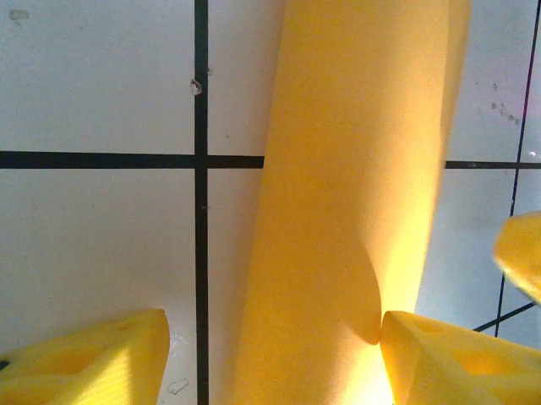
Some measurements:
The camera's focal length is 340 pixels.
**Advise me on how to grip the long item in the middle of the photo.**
Close the fingers gently across its narrower width, since it may be soft and could crease if squeezed hard.

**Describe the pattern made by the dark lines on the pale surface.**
The dark lines cross each other to form a grid.

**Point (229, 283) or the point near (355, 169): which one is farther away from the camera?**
Point (229, 283) is the more distant one.

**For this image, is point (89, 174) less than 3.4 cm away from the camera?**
Nope

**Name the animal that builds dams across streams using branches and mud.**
The beaver builds dams across streams using branches and mud.

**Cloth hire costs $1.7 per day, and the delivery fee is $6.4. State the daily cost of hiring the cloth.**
Hiring the cloth costs $1.7 per day.

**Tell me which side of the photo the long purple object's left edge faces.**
The long object is yellow, not purple.

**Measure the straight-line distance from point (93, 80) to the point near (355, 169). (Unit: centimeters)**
Looks like 6.9 cm.

